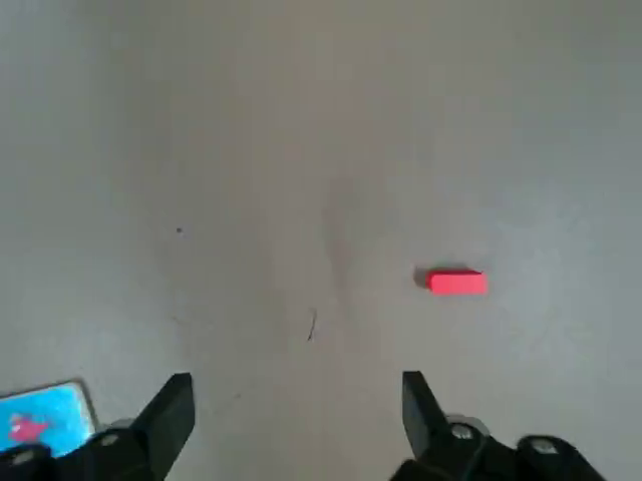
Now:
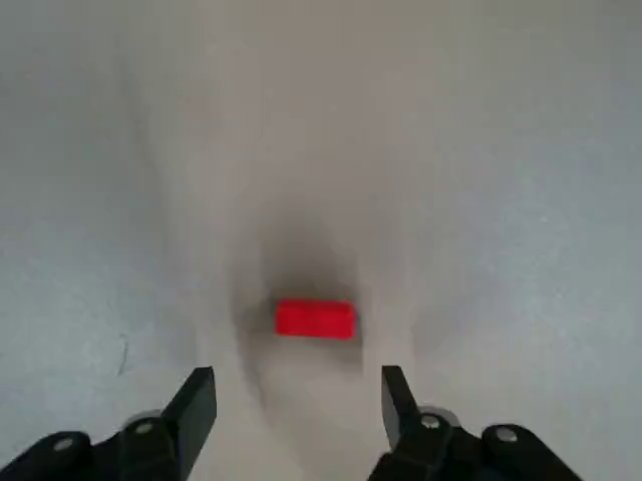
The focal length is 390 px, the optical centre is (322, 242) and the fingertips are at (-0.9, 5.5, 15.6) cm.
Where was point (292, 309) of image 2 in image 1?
[439, 277]
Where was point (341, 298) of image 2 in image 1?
[473, 267]
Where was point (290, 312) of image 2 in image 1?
[437, 279]
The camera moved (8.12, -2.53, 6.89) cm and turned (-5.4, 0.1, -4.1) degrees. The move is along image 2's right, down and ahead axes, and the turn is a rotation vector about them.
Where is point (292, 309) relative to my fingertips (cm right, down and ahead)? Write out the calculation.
Same point in image 1: (439, 277)
Lens distortion: small
Corrected for the turn = (439, 277) rotated by (5.4, -0.1, 4.1) degrees = (436, 248)
Parallax in x = 436 - 292 = 144 px
Pixels from centre = 436 - 322 = 114 px
Depth = (focal length * move right - pixels from centre * move ahead) / parallax = (390 * 8.12 - 114 * 6.89) / 144 = (3166.8 - 785.46) / 144 = 2381.34 / 144 = 16.5 cm
Right of the camera = (x - centre x) * depth / focal length = (292 - 322) * 16.5 / 390 = -1.3 cm
Down from the camera = (y - centre y) * depth / focal length = (309 - 242) * 16.5 / 390 = 2.8 cm
Offset = (right, down, depth) - fingertips = (-1.3, 2.8, 16.5) - (-0.9, 5.5, 15.6) = (-0.4, -2.7, 0.9) cm
Would the fingertips close on that exact spot? no
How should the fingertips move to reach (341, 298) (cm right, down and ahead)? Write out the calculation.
Same point in image 1: (473, 267)
Lens distortion: small
Corrected for the turn = (473, 267) rotated by (5.4, -0.1, 4.1) degrees = (471, 241)
Parallax in x = 471 - 341 = 130 px
Pixels from centre = 471 - 322 = 149 px
Depth = (focal length * move right - pixels from centre * move ahead) / parallax = (390 * 8.12 - 149 * 6.89) / 130 = (3166.8 - 1026.61) / 130 = 2140.19 / 130 = 16.5 cm
Right of the camera = (x - centre x) * depth / focal length = (341 - 322) * 16.5 / 390 = 0.8 cm
Down from the camera = (y - centre y) * depth / focal length = (298 - 242) * 16.5 / 390 = 2.4 cm
Offset = (right, down, depth) - fingertips = (0.8, 2.4, 16.5) - (-0.9, 5.5, 15.6) = (1.7, -3.1, 0.9) cm
Would the fingertips close on that exact spot? no
